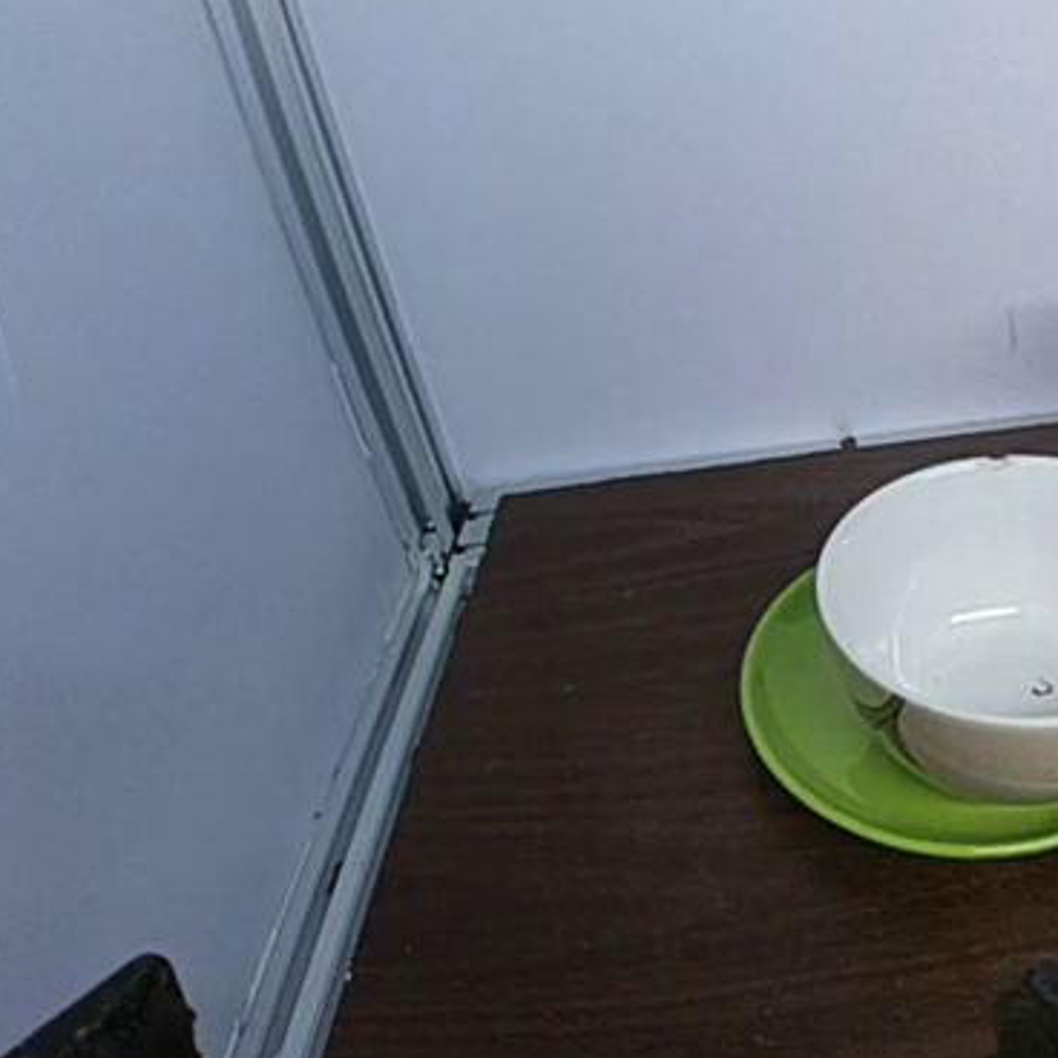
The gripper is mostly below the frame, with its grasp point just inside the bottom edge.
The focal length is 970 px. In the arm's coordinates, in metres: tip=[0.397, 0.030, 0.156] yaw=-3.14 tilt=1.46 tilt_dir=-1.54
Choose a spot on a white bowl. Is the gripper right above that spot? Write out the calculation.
White bowl: at (1024, 605)
Where the gripper would land: below the image
Gap right in the image ≈ 0.117 m
Gap up in the image ≈ 0.187 m
Image right, in the arm's axes = (cos(yaw), sin(yaw)) = (cos(-3.14), sin(-3.14)) = (-1.000, -0.002)
Image up, in the arm's axes = (-sin(yaw), cos(yaw)) = (0.002, -1.000)
Move = gap right × image right + gap up × image up = 0.117 × (-1.000, -0.002) + 0.187 × (0.002, -1.000) = (-0.117, -0.187) m
New position = tip + move = (0.397, 0.030) + (-0.117, -0.187) = (0.280, -0.157) m
Length of the move = √((-0.117)² + (-0.187)²) = 0.221 m
Lined up (within 0.02 m)? 0.221 ≥ 0.02, so no
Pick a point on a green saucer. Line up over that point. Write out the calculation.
Green saucer: at (812, 740)
Where the gripper would land: below the image
Gap right in the image ≈ 0.040 m
Gap up in the image ≈ 0.164 m
Image right, in the arm's axes = (cos(yaw), sin(yaw)) = (cos(-3.14), sin(-3.14)) = (-1.000, -0.002)
Image up, in the arm's axes = (-sin(yaw), cos(yaw)) = (0.002, -1.000)
Move = gap right × image right + gap up × image up = 0.040 × (-1.000, -0.002) + 0.164 × (0.002, -1.000) = (-0.040, -0.164) m
New position = tip + move = (0.397, 0.030) + (-0.040, -0.164) = (0.357, -0.134) m
Length of the move = √((-0.040)² + (-0.164)²) = 0.169 m
Lined up before moving (within 0.02 m)? 0.169 ≥ 0.02, so no
